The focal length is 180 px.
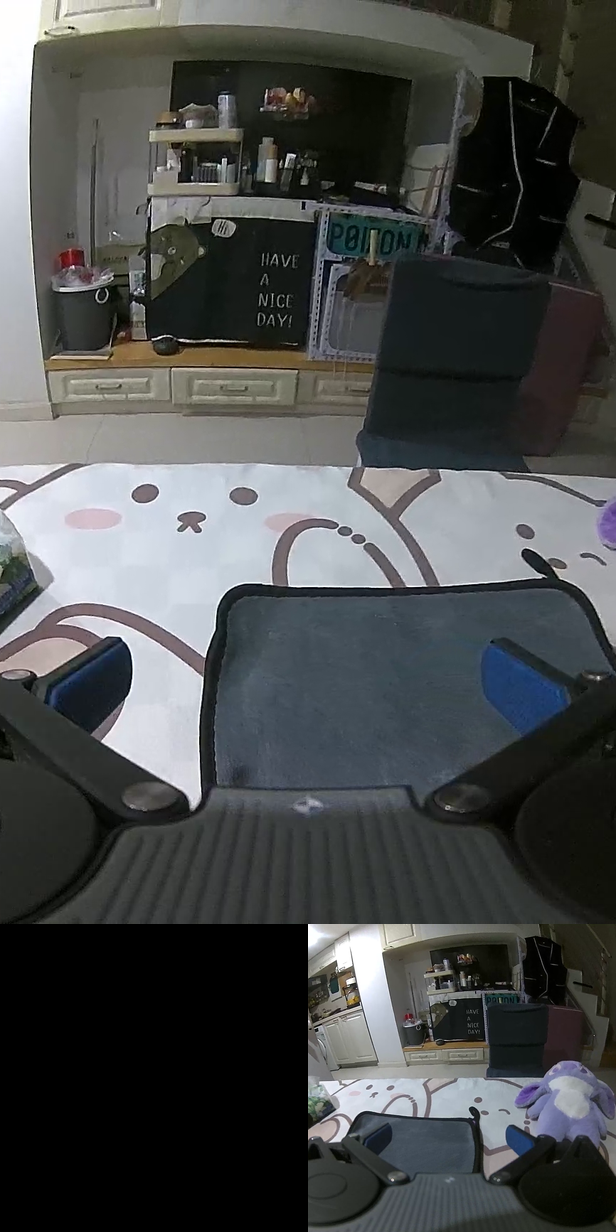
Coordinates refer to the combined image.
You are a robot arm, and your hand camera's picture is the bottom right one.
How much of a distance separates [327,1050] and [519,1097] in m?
3.027

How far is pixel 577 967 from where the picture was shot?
1.301 metres

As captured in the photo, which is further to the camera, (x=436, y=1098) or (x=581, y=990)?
(x=581, y=990)

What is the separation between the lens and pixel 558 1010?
1.395m

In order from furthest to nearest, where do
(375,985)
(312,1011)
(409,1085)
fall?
(312,1011), (375,985), (409,1085)

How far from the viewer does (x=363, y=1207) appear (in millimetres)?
34

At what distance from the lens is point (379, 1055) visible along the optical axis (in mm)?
2216

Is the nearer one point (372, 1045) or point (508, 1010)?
point (508, 1010)

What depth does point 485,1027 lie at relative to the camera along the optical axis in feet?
6.317

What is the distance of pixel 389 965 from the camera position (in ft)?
5.325

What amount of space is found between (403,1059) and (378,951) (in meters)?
1.424

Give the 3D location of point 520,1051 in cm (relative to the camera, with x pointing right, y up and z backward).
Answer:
(36.9, 16.8, -106.9)

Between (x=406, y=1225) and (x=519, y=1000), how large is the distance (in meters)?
1.960

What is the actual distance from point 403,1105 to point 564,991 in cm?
186.8

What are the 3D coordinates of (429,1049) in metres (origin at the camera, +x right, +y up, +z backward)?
(-0.380, 0.348, -2.063)

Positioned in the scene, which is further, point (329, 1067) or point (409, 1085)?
point (329, 1067)

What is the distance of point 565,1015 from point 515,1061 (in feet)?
2.847

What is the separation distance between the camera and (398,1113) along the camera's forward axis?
0.402m

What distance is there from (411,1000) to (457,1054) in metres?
1.007

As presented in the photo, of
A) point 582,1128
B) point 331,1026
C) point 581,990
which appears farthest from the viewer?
point 331,1026

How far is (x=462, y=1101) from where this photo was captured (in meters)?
0.422

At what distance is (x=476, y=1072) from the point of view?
1.936 meters

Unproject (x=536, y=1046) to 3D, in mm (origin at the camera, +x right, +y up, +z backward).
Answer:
(475, 200, -1045)
